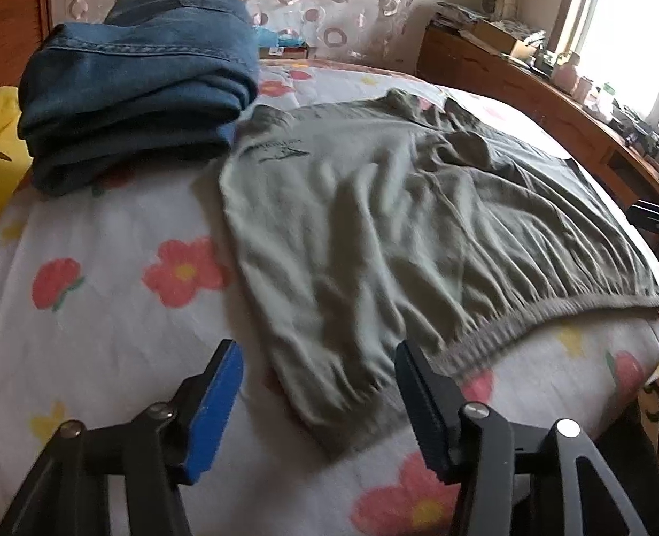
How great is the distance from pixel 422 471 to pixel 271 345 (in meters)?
0.080

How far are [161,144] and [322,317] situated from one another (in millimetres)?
147

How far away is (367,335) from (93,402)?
0.393ft

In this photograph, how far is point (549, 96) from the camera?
43.67 inches

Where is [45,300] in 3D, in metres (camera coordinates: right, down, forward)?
(-0.144, 0.017, 0.119)

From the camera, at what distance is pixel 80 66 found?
12.3cm

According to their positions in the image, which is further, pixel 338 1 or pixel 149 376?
pixel 338 1

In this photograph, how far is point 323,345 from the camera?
13.3 cm

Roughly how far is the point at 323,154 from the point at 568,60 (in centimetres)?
181.0

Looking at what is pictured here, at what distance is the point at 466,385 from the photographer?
5.30 inches

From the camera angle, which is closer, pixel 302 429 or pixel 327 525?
pixel 327 525

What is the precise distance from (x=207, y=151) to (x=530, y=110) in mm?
1636

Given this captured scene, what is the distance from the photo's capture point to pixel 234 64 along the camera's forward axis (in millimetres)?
180

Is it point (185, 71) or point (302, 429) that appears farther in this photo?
point (185, 71)

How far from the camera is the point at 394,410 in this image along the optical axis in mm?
116

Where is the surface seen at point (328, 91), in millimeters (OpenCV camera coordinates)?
(0, -200, 334)

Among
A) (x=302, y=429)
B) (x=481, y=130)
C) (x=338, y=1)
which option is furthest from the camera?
(x=338, y=1)

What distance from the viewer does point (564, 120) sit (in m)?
1.072

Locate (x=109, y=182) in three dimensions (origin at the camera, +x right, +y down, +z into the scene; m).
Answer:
(-0.148, -0.057, 0.180)

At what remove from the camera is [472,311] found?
0.158m

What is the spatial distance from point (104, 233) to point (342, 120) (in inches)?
8.62

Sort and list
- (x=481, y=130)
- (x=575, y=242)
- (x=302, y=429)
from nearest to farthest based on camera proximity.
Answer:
(x=302, y=429) → (x=575, y=242) → (x=481, y=130)

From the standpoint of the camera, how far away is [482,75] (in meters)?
1.466
